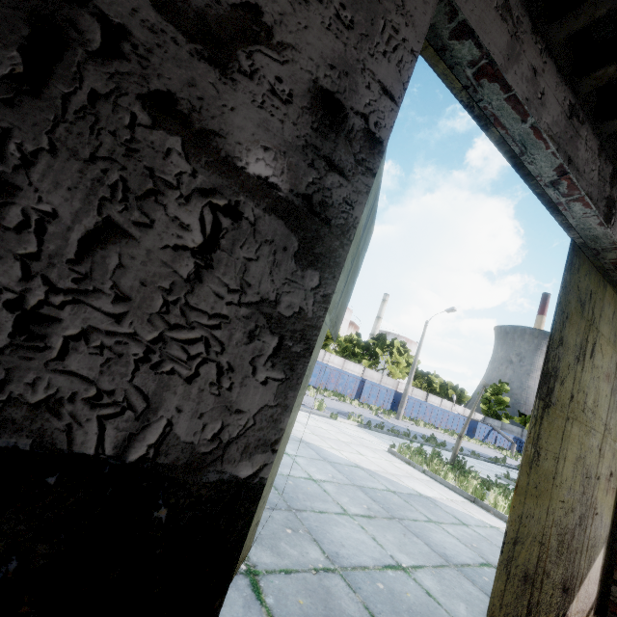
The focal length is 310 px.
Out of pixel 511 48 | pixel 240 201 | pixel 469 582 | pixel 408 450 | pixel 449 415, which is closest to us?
pixel 240 201

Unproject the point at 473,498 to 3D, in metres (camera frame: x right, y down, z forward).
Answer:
(4.11, 4.73, 7.67)

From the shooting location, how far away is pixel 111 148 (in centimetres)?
96

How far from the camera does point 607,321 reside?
3787 millimetres

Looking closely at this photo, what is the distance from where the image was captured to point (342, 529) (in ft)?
12.9

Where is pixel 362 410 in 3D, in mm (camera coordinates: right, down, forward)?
(3929, 7469, 22656)

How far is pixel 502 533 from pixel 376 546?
4098 millimetres

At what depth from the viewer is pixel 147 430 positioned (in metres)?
1.04

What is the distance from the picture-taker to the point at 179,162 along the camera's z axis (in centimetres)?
106

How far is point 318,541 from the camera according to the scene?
3.46 meters

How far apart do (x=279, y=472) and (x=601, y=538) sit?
4319 millimetres

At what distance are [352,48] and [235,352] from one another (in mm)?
1456

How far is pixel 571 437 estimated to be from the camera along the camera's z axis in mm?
3361

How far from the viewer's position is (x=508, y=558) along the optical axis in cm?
278

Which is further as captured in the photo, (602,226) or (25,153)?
(602,226)

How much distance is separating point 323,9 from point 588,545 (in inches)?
227

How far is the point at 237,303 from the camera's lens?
46.4 inches

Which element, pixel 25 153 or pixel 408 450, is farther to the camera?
pixel 408 450

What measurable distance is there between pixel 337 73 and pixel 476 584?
5413 mm

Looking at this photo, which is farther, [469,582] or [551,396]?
[469,582]

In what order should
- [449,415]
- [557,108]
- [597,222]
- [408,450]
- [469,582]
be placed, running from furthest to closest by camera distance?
[449,415] > [408,450] > [469,582] > [597,222] > [557,108]

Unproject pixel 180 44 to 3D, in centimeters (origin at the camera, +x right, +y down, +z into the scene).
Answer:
(-44, -90, 105)

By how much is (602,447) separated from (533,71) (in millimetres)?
4277
